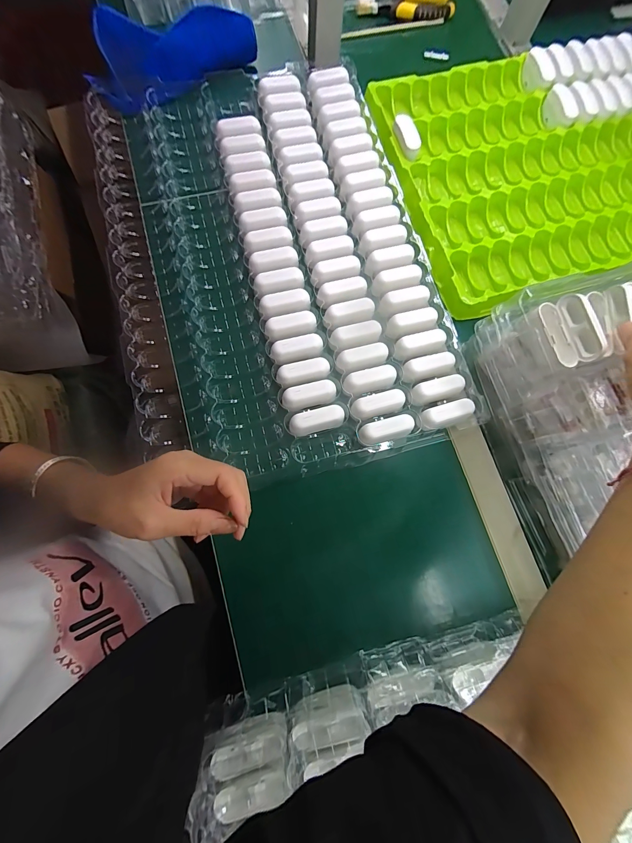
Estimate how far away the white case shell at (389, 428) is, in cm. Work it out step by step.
Opposite edges: (357, 437), (414, 423)
True size: about 6.9 cm
Size in pixels = sqrt((414 - 357)^2 + (437 - 423)^2) = 59 px
Focal length: about 310 px
Distance = focal length * true size / size in pixels = 310 * 6.9 / 59 = 36.3 cm
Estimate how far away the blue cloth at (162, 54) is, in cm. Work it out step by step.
Opposite edges: (95, 42), (257, 43)
True size: about 24.0 cm
Size in pixels = sqrt((257 - 95)^2 + (43 - 42)^2) = 162 px
Distance = focal length * true size / size in pixels = 310 * 24.0 / 162 = 45.9 cm
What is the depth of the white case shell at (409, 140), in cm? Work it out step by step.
Opposite edges: (396, 115), (416, 159)
True size: about 6.7 cm
Size in pixels = sqrt((416 - 396)^2 + (159 - 115)^2) = 48 px
Distance = focal length * true size / size in pixels = 310 * 6.7 / 48 = 43.3 cm
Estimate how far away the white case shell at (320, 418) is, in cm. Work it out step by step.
Opposite edges: (288, 428), (345, 413)
True size: about 6.8 cm
Size in pixels = sqrt((345 - 288)^2 + (428 - 413)^2) = 59 px
Distance = focal length * true size / size in pixels = 310 * 6.8 / 59 = 35.7 cm
